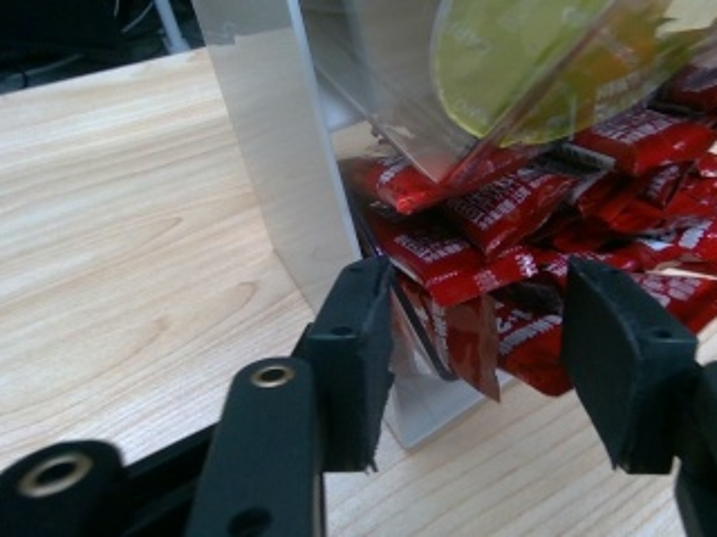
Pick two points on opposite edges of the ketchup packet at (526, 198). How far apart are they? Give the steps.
True span ≈ 2.6 cm
Opposite edges: (463, 232), (566, 177)
Span in the image = √((566 − 463)² + (232 − 177)²) = 117 px
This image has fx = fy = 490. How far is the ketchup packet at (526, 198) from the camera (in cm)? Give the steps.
Distance from the camera = focal length × true span / span in the image = 490 × 2.6 / 117 = 10.9 cm
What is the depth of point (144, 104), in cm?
32.4
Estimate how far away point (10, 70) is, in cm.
140.4
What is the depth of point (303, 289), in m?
0.226
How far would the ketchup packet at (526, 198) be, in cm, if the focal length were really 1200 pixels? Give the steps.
Distance from the camera = focal length × true span / span in the image = 1200 × 2.6 / 117 = 26.7 cm
